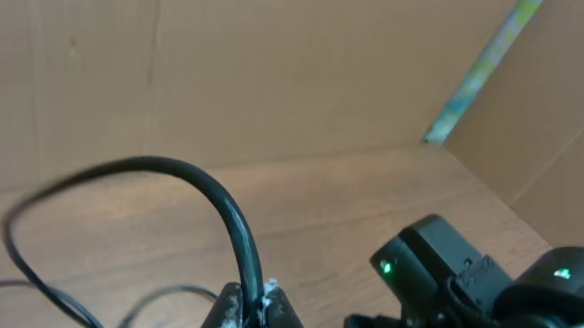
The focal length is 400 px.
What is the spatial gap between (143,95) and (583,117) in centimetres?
78.8

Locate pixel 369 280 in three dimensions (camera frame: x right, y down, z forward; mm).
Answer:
(118, 180, 628)

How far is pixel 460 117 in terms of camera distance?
0.998 m

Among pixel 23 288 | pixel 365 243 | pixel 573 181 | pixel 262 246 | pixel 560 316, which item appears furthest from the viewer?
pixel 573 181

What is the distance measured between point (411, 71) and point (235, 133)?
1.225 feet

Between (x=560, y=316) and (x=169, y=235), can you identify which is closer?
(x=560, y=316)

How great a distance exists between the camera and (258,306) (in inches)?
3.28

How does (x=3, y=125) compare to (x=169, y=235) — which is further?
(x=169, y=235)

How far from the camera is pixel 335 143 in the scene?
0.835 meters

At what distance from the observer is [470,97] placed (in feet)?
3.158

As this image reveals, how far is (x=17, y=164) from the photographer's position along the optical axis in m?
0.504

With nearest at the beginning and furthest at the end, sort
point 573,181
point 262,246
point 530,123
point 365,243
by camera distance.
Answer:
point 262,246 < point 365,243 < point 573,181 < point 530,123

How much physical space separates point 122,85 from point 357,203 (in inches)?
18.12

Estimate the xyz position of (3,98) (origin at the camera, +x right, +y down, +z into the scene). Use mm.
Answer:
(-339, -76, 439)

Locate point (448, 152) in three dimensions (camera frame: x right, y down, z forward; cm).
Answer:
(38.1, -2.7, 101.5)

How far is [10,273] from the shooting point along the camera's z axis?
17.79 inches

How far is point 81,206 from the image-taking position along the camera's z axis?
0.555 metres

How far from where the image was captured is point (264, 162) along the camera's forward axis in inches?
29.96

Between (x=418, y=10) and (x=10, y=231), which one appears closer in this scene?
(x=10, y=231)

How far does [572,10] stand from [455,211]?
0.434m

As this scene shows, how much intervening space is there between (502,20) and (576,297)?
0.746 metres

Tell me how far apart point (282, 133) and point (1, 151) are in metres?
0.434

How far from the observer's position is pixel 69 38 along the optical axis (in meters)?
0.434
